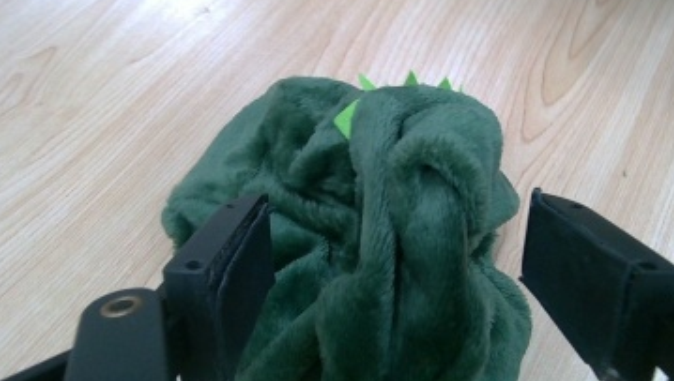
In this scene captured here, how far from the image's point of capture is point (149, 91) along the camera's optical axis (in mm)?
242

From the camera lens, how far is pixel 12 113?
242mm

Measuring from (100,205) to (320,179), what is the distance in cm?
13.3

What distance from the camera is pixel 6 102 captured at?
0.805 feet

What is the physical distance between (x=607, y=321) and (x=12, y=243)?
0.255 meters

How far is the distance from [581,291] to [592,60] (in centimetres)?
21.1

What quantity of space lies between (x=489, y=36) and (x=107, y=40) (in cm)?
23.5

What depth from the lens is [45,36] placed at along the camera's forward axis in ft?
0.863

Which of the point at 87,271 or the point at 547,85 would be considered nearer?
the point at 87,271

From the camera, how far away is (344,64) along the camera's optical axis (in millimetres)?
242

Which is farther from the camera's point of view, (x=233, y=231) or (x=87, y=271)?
(x=87, y=271)

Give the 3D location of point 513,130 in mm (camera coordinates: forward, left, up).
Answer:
(220, -97, 33)

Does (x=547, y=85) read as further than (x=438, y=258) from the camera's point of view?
Yes

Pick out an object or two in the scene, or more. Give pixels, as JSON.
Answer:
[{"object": "plush", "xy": [370, 254]}]

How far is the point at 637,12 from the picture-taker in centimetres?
24.7

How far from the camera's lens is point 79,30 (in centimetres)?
26.3

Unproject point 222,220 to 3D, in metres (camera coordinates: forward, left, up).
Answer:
(0.086, 0.024, -0.006)

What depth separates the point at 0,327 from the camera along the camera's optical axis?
0.641 feet
